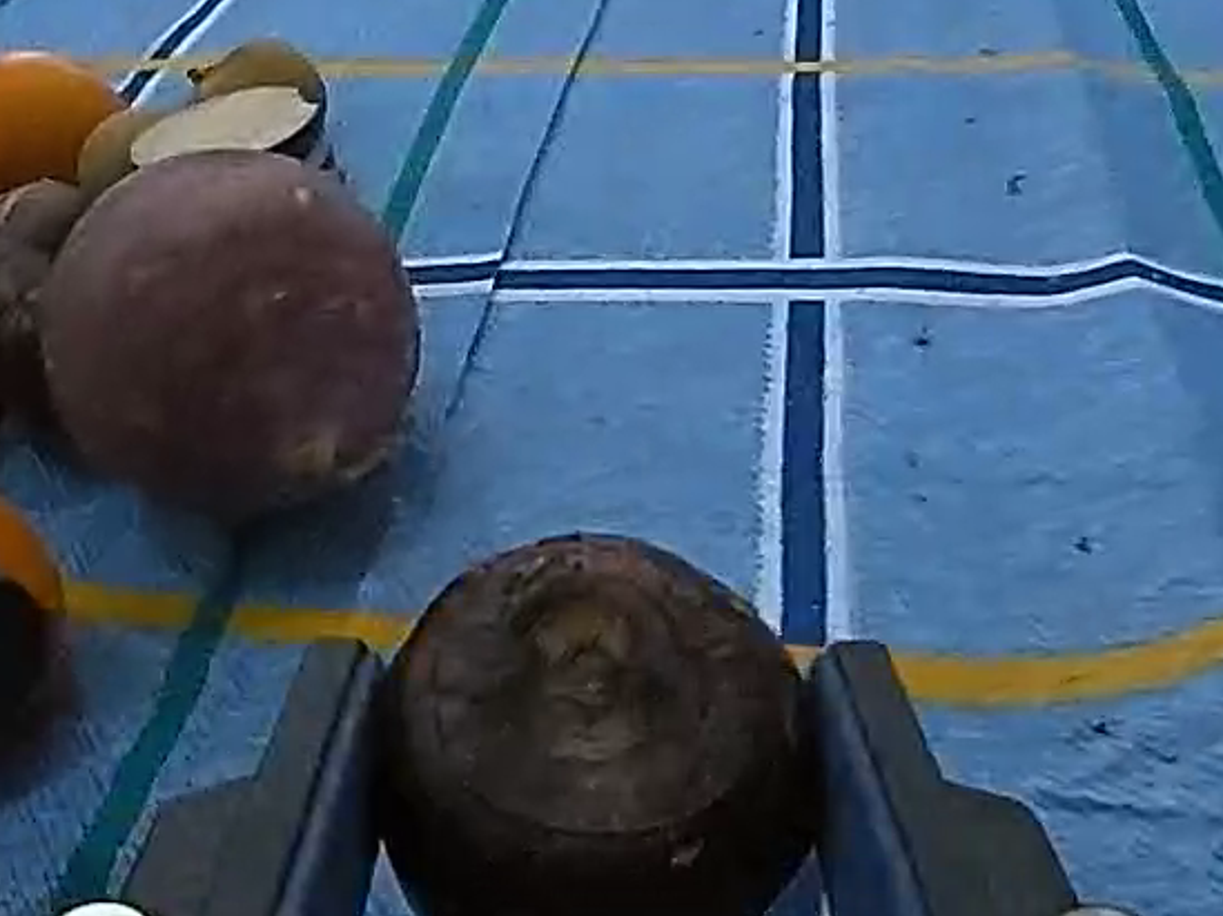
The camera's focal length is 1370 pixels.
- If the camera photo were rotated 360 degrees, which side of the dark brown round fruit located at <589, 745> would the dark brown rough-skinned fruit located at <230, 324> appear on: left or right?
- left
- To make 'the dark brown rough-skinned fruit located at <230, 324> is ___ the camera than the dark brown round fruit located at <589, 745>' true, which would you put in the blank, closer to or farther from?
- farther from
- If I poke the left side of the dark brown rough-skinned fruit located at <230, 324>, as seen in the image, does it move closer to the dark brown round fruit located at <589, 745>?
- yes
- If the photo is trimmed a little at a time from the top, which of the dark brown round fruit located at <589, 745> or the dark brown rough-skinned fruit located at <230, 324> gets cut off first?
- the dark brown rough-skinned fruit
